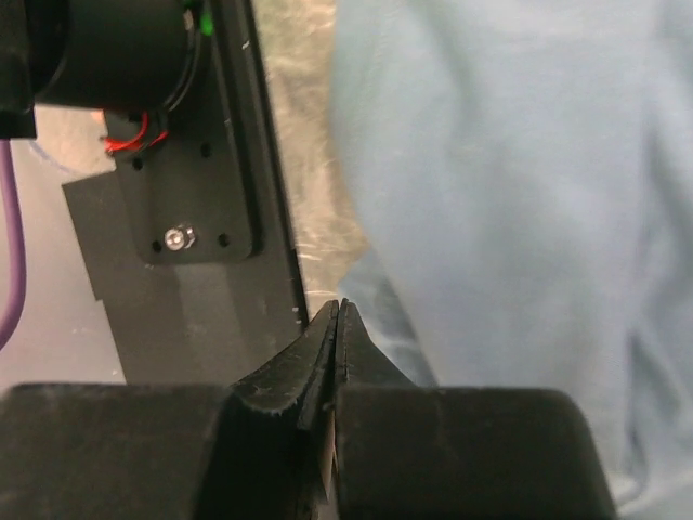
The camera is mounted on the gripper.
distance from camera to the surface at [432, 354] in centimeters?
18 cm
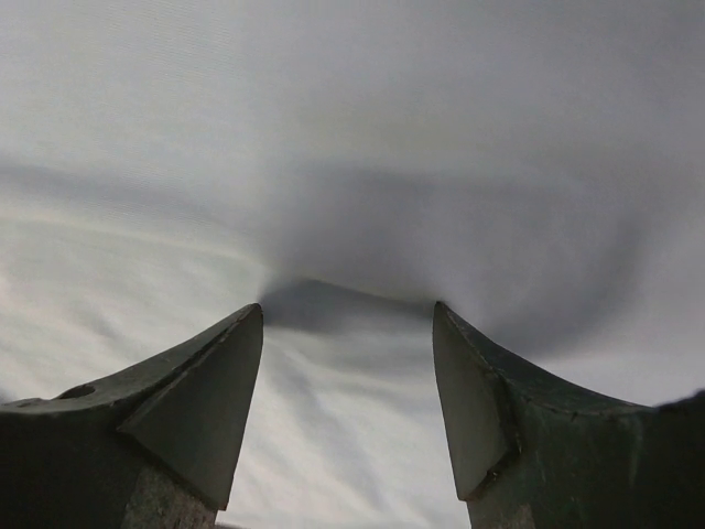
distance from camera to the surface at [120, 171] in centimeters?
14 cm
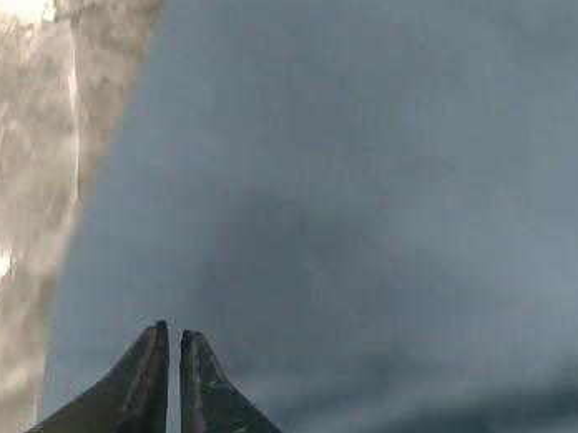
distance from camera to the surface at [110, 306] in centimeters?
17 cm
